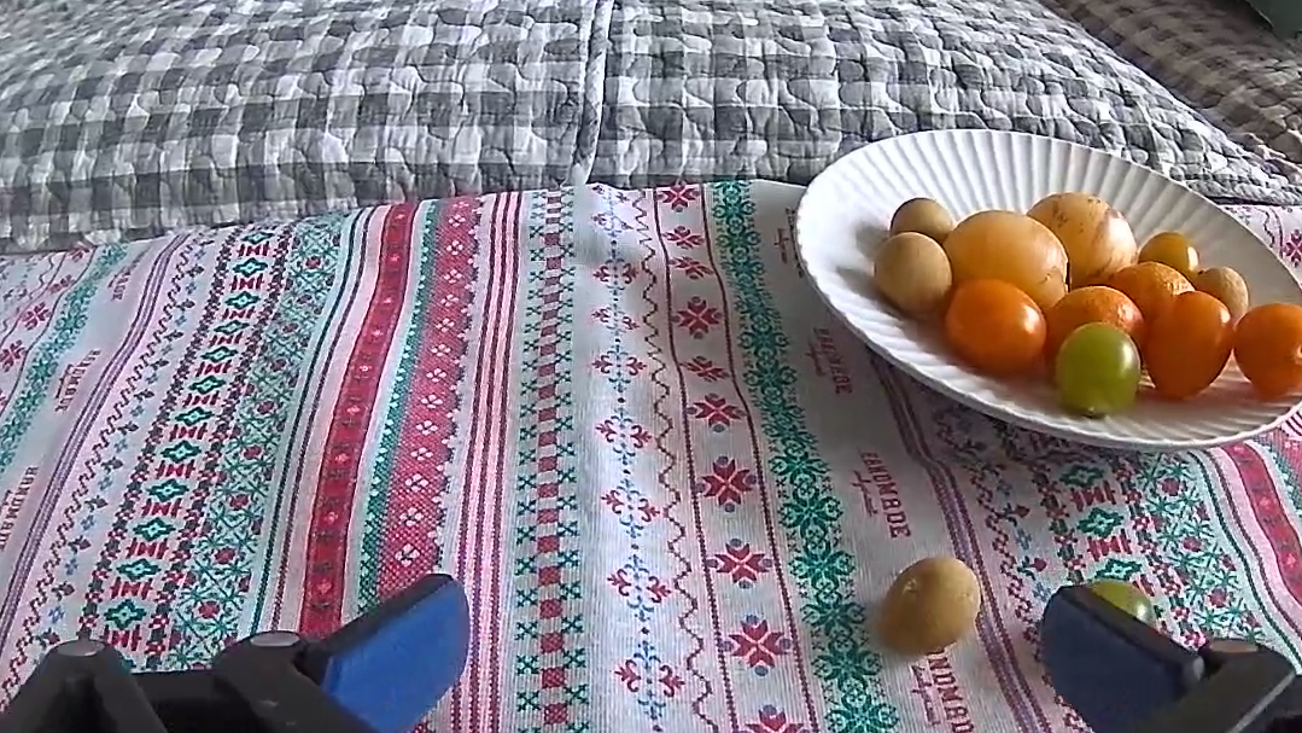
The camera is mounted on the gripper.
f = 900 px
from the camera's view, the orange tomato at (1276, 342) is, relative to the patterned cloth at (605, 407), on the right.
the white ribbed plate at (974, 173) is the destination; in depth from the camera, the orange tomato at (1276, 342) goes farther
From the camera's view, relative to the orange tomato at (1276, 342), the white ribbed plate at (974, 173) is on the left.
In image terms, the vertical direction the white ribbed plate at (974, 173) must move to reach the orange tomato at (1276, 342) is down.
